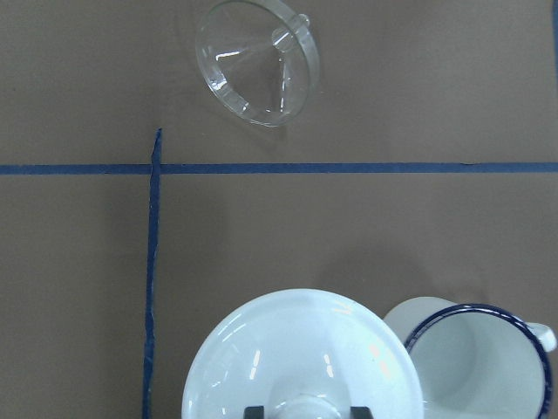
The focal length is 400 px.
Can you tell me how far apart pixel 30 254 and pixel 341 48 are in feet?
1.23

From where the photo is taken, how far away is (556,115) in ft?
1.34

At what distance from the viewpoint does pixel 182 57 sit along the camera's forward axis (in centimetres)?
41.3

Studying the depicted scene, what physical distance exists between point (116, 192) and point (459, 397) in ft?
1.22

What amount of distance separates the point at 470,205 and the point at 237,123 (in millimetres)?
247

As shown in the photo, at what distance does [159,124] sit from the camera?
40.8cm

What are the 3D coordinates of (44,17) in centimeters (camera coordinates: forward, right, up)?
(41.6, -24.2, 20.0)

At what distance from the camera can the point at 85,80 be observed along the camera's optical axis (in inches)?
16.18

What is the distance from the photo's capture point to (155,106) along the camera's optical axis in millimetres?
409

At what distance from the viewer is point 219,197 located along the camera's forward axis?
40.3cm

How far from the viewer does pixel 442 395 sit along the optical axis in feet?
1.19

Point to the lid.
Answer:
[301,358]

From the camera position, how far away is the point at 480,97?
410 mm

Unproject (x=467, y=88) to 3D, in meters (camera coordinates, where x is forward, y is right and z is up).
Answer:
(0.410, 0.192, 0.124)

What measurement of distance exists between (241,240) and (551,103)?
34.3 cm
